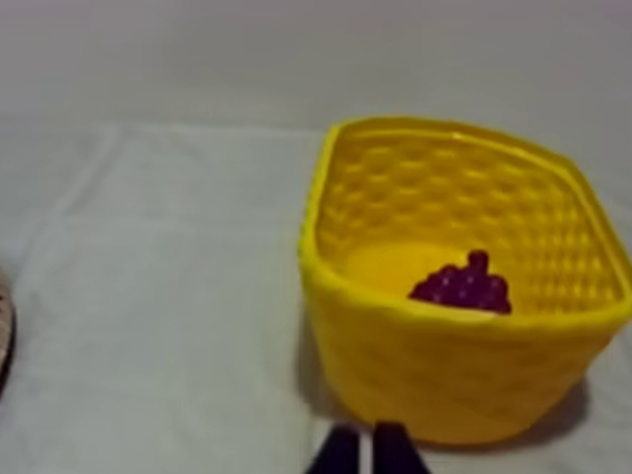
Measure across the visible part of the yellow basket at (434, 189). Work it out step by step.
True size ≈ 16.3 cm
Edge pixels: (299, 249), (625, 324)
Size in pixels = √((625 - 299)² + (324 - 249)²) = 335 px
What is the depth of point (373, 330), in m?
0.28
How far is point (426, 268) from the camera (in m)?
0.47
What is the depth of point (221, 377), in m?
0.37
